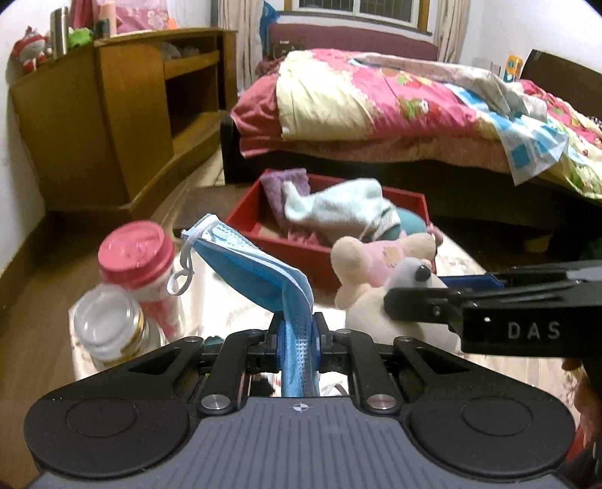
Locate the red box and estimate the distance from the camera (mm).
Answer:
(301, 246), 344 mm

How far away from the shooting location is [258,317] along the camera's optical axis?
0.34m

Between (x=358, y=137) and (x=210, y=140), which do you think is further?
(x=210, y=140)

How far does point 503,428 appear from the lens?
0.04 meters

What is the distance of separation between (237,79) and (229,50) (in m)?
1.13

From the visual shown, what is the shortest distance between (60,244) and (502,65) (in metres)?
3.54

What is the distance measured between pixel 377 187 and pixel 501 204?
50.6cm

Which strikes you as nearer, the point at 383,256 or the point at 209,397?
the point at 209,397

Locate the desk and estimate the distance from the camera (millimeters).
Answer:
[463,260], 431 millimeters

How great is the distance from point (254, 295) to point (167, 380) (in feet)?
0.28

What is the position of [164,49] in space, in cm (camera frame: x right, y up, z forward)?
(-50.3, 75.7, 74.3)

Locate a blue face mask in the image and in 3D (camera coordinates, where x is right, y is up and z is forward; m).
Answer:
(260, 263), at (-0.019, -0.004, 0.132)

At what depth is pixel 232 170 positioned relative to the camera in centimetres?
59.0

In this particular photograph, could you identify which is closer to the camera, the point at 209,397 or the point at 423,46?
the point at 209,397

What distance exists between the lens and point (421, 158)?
578mm

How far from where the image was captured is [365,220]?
0.34 meters

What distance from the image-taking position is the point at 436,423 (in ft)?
0.16

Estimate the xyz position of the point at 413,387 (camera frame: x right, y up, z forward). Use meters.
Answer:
(0.032, -0.038, 0.069)

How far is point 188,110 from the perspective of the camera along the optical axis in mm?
1392

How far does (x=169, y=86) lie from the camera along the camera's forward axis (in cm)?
124.3
